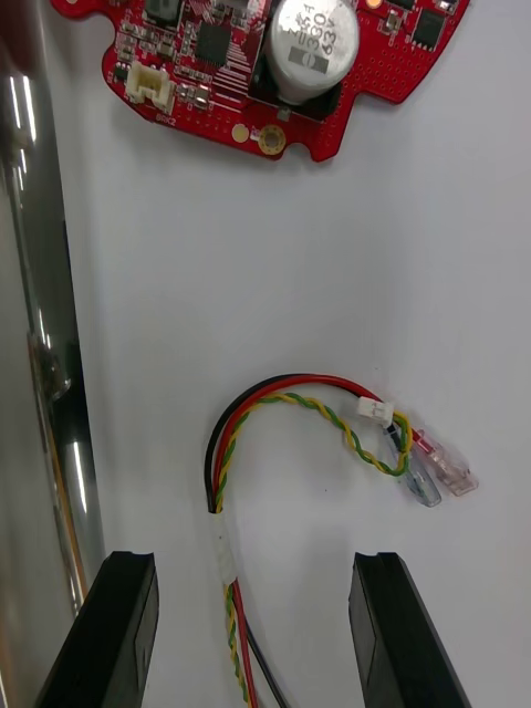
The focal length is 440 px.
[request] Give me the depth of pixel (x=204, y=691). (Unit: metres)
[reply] Depth: 0.142 m.
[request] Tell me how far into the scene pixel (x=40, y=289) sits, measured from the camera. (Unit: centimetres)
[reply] Somewhere near 10.6 cm.
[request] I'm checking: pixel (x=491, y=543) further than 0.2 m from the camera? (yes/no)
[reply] No
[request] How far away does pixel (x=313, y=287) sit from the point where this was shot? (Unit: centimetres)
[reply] 10.7 cm or so.
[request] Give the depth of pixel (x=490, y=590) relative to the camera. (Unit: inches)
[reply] Pixel (x=490, y=590) sits about 5.0 in away.
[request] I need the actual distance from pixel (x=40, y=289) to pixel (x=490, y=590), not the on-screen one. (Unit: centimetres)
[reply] Straight line: 15.0 cm.
